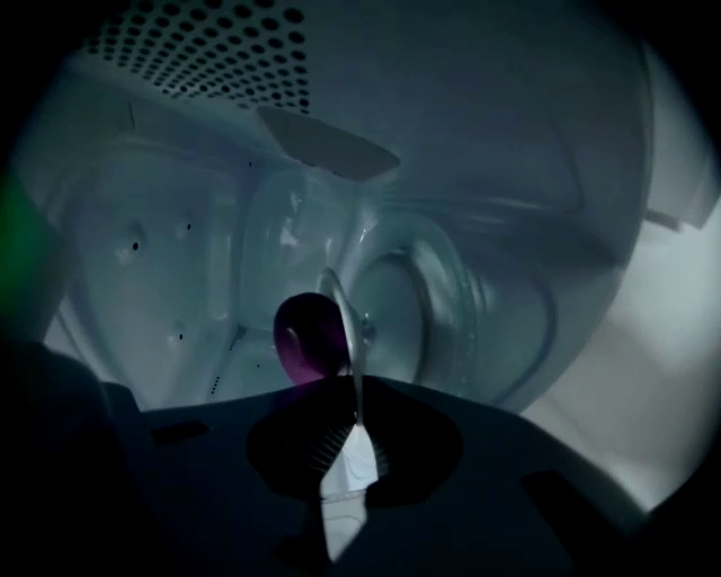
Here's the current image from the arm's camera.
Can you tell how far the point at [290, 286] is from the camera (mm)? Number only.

259

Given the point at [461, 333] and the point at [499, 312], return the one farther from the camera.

point at [461, 333]

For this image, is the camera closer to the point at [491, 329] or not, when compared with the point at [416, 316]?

Yes

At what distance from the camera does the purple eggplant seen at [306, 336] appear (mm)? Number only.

102

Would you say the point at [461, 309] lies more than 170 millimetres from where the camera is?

No

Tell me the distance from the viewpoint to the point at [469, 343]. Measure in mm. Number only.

86

